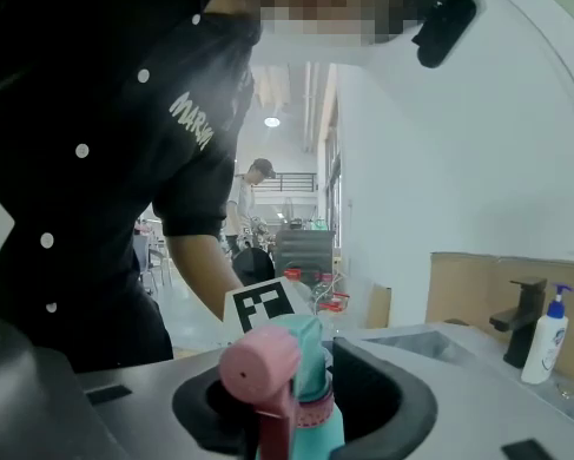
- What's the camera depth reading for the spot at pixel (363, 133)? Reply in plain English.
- The z-distance from the camera to the spot at pixel (363, 133) is 1.49m.
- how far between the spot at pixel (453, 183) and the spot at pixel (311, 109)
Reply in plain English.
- The spot at pixel (311, 109) lies at a distance from the spot at pixel (453, 183) of about 5.64m.
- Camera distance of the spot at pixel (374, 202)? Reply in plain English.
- In camera coordinates, the spot at pixel (374, 202) has a depth of 1.27m.
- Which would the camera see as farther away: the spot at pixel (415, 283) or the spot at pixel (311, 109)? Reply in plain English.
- Between the spot at pixel (311, 109) and the spot at pixel (415, 283), the one that lies farther from the camera is the spot at pixel (311, 109).
